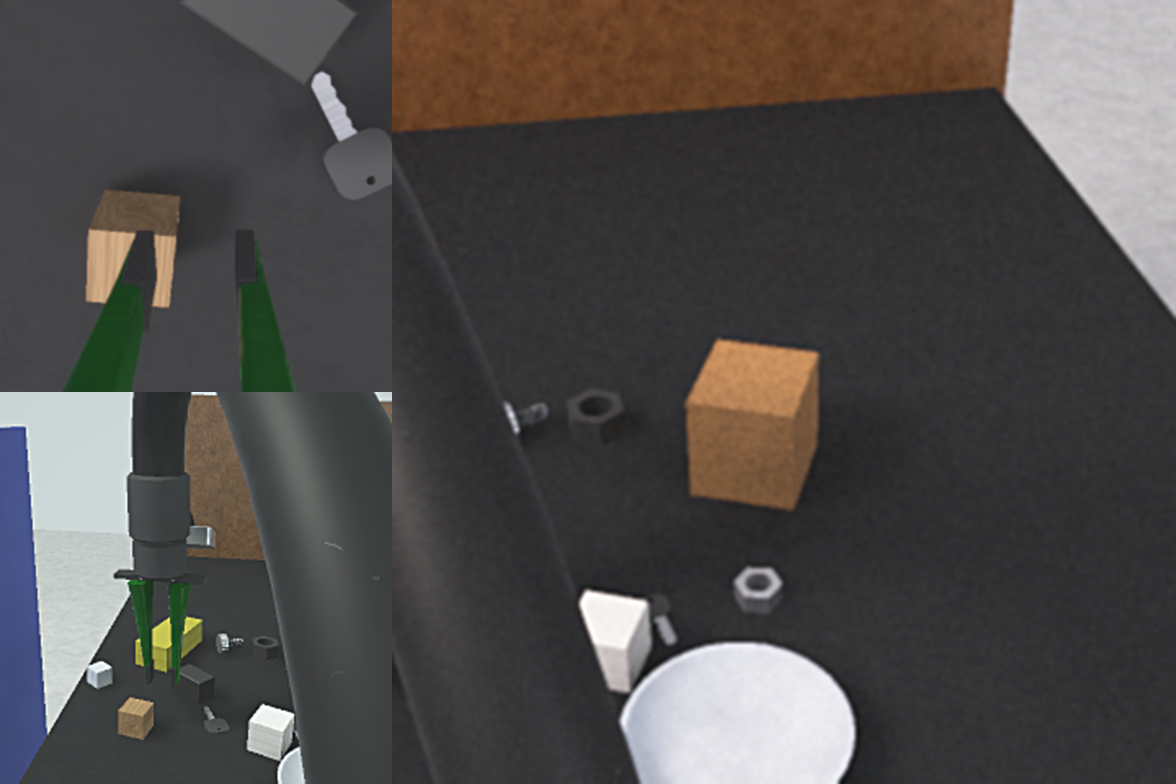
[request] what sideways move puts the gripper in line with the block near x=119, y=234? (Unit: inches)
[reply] left 1.1
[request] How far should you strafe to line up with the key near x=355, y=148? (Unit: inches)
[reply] right 2.3
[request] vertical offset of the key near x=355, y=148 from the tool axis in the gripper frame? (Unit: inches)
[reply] up 0.5
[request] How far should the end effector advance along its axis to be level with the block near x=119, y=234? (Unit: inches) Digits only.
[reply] 0.9
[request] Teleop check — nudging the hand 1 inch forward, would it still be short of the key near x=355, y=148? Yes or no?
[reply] yes
